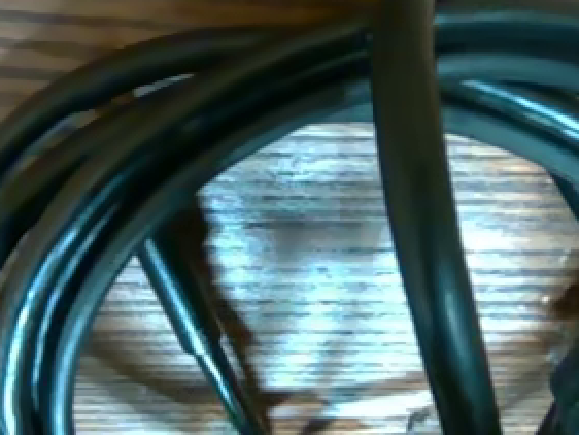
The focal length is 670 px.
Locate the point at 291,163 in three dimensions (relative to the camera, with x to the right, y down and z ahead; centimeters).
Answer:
(0.1, -0.7, 9.5)

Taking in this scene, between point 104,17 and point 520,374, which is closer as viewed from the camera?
point 104,17

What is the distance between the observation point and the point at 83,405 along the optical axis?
128mm

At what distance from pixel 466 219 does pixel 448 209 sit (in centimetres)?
4.3

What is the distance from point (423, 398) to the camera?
0.426ft

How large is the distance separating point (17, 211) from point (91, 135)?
0.55 inches

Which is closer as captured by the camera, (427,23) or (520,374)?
(427,23)

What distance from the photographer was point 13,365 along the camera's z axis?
89 millimetres

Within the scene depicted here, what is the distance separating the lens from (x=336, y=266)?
0.107 m

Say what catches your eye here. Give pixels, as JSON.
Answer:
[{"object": "wrapping strand", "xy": [423, 244]}]

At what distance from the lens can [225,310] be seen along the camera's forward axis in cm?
11.4

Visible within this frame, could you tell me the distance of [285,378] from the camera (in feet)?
0.409

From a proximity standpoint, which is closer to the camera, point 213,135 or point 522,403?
point 213,135

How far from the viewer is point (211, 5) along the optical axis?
0.268 feet

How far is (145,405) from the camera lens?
129mm

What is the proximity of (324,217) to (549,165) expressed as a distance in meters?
0.035

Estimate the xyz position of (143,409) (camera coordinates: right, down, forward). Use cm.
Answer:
(-2.8, 3.7, 12.9)

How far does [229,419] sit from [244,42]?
0.256 feet
